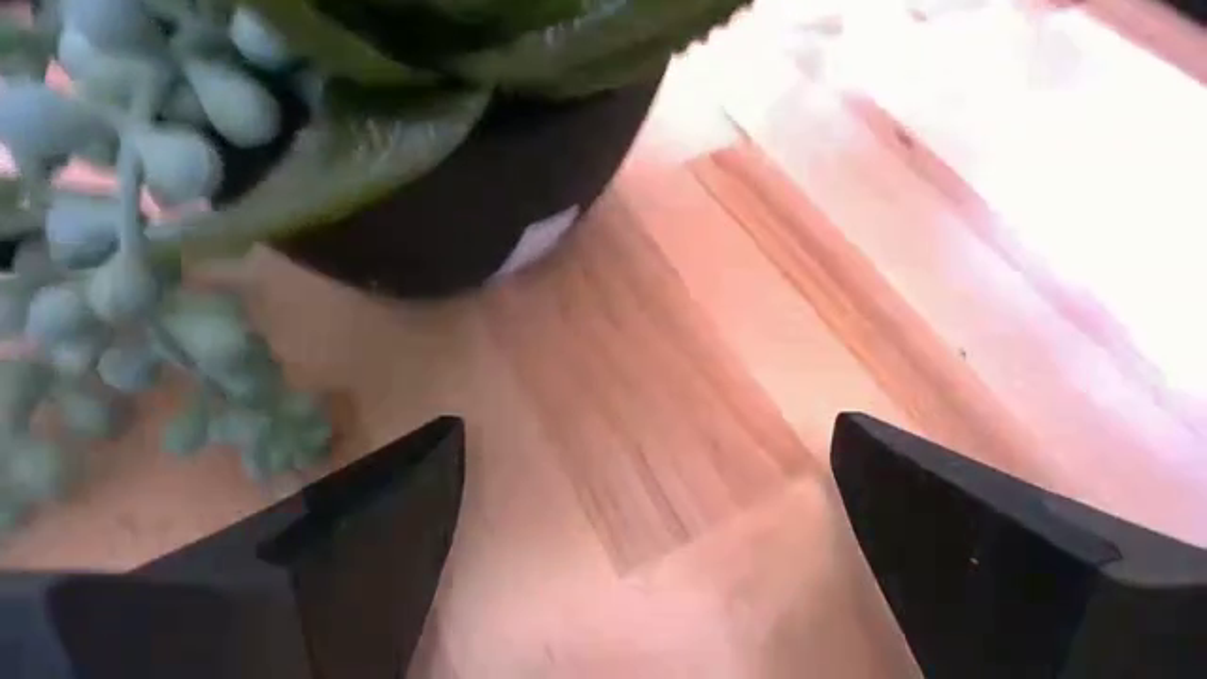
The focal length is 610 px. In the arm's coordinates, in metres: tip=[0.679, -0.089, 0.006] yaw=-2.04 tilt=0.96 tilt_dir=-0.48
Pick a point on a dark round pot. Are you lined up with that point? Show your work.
Dark round pot: pixel (421, 255)
Spot straight below the gripper: (664, 447)
Offset right in the image ≈ -0.041 m
Offset up in the image ≈ 0.022 m
Image right, in the arm's axes = (cos(yaw), sin(yaw)) = (cos(-2.04), sin(-2.04)) = (-0.452, -0.892)
Image up, in the arm's axes = (-sin(yaw), cos(yaw)) = (0.892, -0.452)
Move = offset right * image right + offset up * image up = -0.041 * (-0.452, -0.892) + 0.022 * (0.892, -0.452) = (0.038, 0.027) m
Target = tip + move = (0.679, -0.089) + (0.038, 0.027) = (0.717, -0.062) m
Distance to move = sqrt(0.038^2 + 0.027^2) = 0.047 m
Lined up (within 0.02 m)? 0.047 >= 0.02, so no
